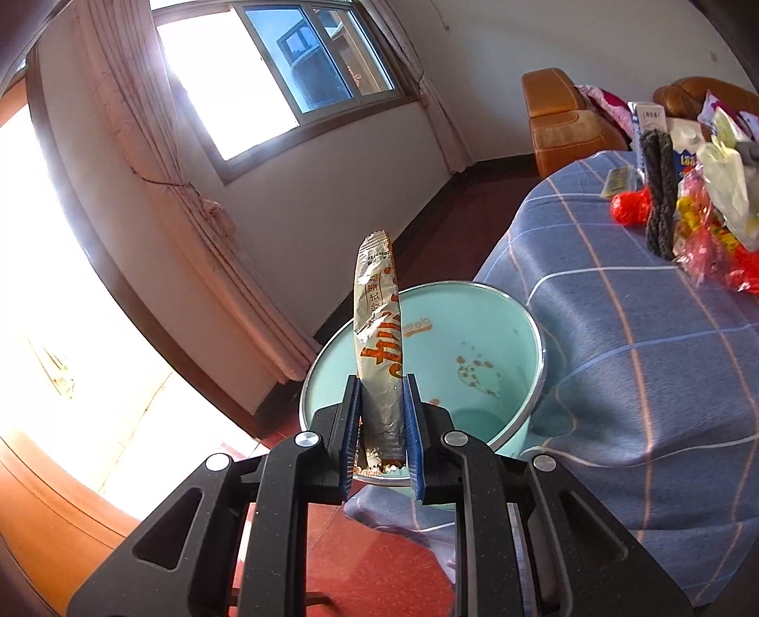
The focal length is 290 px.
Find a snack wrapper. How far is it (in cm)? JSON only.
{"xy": [378, 337], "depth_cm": 14.1}
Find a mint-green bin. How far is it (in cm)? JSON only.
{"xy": [473, 345], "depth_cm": 34.9}
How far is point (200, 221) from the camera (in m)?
0.758
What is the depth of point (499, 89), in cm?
178.8
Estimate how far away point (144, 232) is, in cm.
68.5
